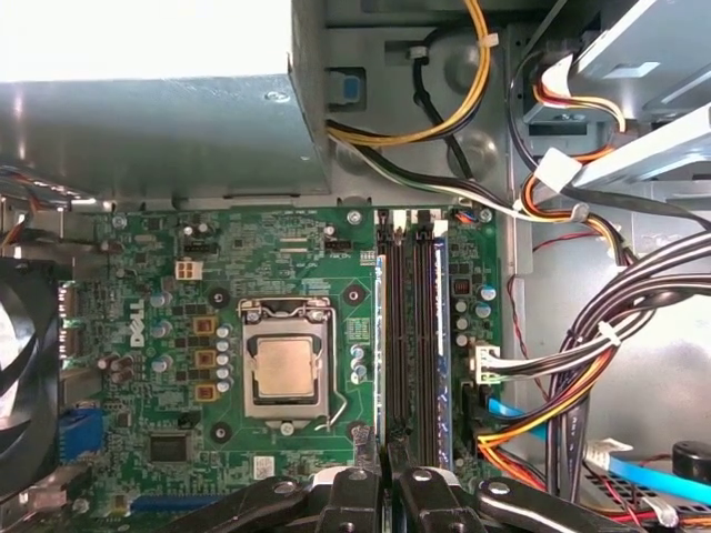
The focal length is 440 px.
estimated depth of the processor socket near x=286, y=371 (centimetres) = 24.1
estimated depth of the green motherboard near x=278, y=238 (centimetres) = 24.9
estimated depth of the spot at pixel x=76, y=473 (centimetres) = 23.5
